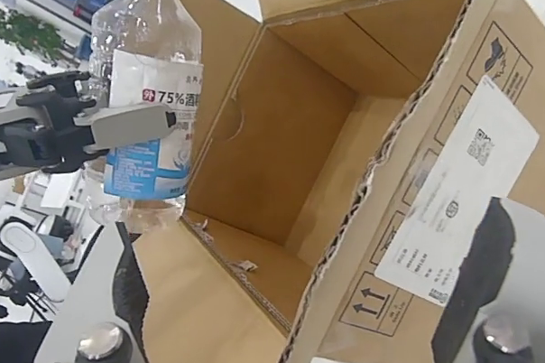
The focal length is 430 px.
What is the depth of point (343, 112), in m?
0.483
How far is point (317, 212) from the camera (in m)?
0.480
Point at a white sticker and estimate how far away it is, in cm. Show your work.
Position in the image: (457, 192)
Edge pixels: (407, 291), (513, 104)
Apparent size = sqrt((513 - 407)^2 + (291 - 104)^2) = 215 px
Physical size ≈ 12.0 cm
Depth = focal length * physical size / apparent size = 430 * 12.0 / 215 = 24.0 cm
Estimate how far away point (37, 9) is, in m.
5.902
